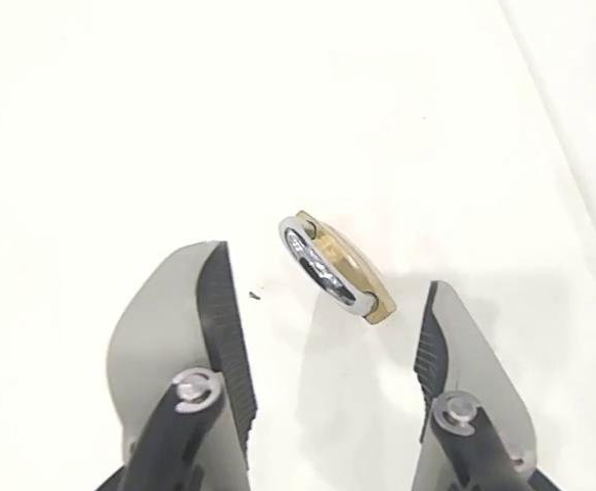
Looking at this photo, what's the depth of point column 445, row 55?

18.3 centimeters

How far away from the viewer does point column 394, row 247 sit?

18.4 centimeters

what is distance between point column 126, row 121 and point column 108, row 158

1.8 centimeters

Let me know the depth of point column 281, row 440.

19.2 centimeters

